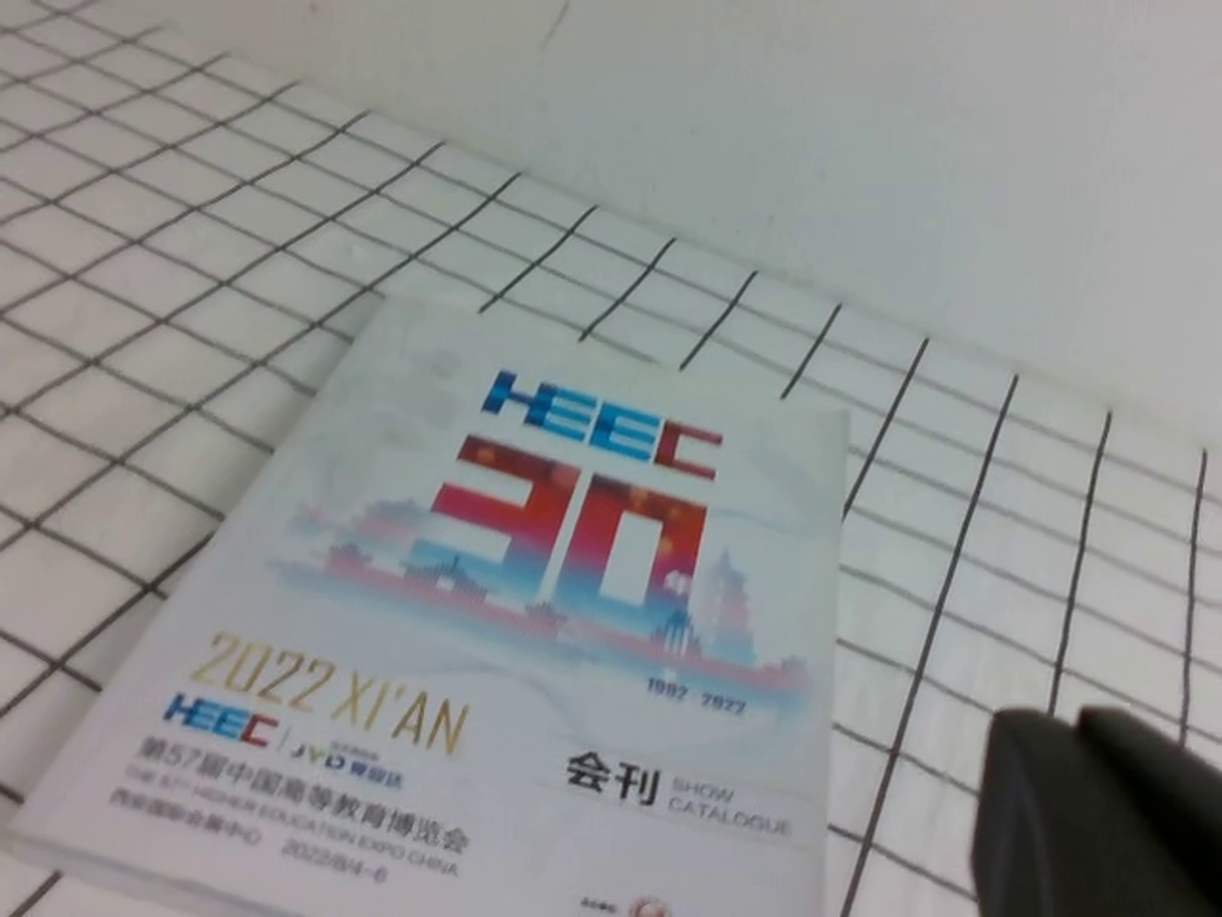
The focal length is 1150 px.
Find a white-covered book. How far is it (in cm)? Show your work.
Location: (493, 658)
Edges: (171, 601), (833, 635)
Size in pixels = √((833 − 171)² + (635 − 601)²) = 663 px
Actual size ≈ 23.1 cm
Depth = focal length × actual size ÷ size in pixels = 1150 × 23.1 ÷ 663 = 40.1 cm
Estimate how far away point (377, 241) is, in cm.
57.3
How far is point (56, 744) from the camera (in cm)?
34.1
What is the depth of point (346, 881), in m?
0.322
